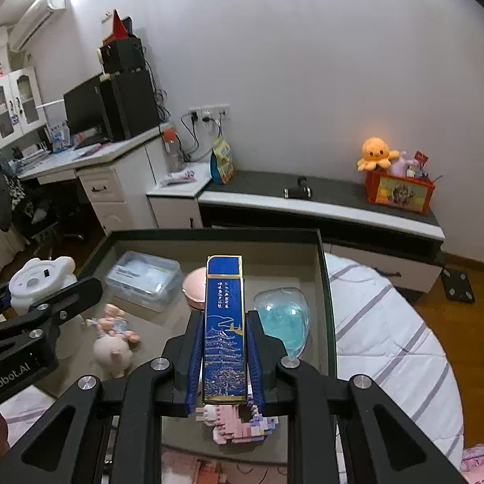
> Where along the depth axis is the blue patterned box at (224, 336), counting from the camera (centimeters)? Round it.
10 cm from the camera.
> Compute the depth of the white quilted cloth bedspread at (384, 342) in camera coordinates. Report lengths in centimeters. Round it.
I'd say 20 cm.
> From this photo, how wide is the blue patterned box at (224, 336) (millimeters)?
Around 17 mm across.
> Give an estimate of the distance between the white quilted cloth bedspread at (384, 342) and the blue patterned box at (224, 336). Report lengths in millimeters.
Estimated: 198 mm.
